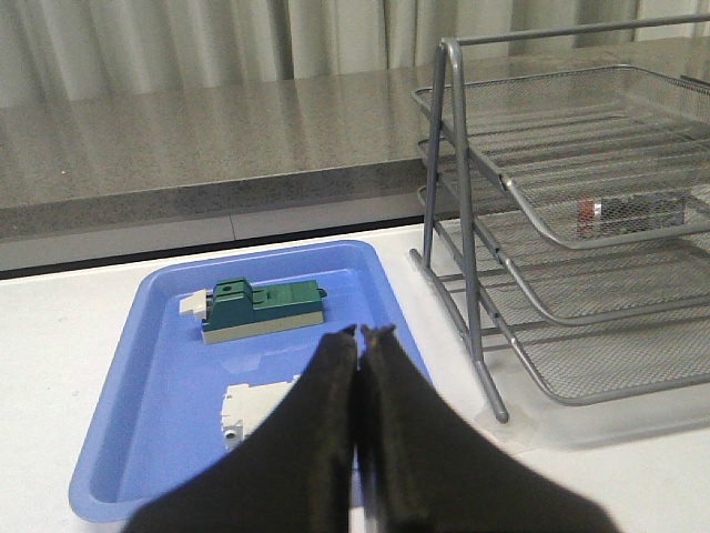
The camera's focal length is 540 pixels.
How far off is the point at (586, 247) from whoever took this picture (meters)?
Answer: 0.349 m
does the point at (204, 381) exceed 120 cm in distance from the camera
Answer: no
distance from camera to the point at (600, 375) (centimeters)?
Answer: 44.3 cm
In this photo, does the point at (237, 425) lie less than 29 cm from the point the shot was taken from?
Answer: no
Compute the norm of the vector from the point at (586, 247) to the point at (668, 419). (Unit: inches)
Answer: 6.5 in
